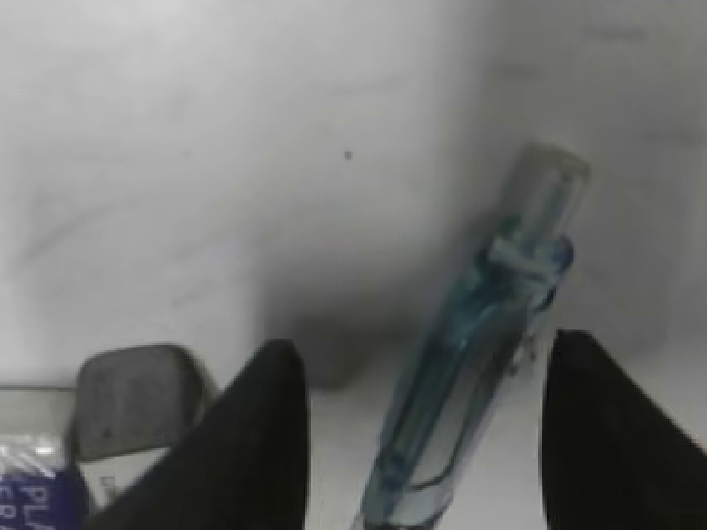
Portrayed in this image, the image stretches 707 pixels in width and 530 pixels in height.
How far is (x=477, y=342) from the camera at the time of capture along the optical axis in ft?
0.39

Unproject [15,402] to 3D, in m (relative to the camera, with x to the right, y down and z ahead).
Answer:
(-0.047, 0.019, 0.131)

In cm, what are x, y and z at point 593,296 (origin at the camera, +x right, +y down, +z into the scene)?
(3.3, 0.5, 12.2)

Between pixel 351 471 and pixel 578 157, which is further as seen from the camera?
pixel 351 471

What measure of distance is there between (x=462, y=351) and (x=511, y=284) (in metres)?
0.01

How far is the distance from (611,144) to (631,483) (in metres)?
0.05

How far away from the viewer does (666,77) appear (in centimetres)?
10.6

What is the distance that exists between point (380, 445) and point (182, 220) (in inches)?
1.74

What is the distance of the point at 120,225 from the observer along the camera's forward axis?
0.12 metres

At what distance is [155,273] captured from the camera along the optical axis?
123mm

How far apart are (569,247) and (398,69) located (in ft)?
0.11

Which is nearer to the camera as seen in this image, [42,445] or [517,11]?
[517,11]

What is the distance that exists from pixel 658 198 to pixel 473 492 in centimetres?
5.6

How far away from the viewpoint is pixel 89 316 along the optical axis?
12.7 centimetres

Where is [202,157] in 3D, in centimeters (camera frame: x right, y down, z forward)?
(-1.9, -1.4, 11.4)

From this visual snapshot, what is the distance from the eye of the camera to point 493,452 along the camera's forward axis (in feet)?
0.45

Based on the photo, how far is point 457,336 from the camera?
4.67 inches

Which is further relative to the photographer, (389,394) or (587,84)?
(389,394)

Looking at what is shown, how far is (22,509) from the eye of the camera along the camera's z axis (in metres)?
0.13

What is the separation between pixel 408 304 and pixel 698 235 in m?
0.04

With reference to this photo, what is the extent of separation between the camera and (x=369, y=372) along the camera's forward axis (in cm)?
13.0
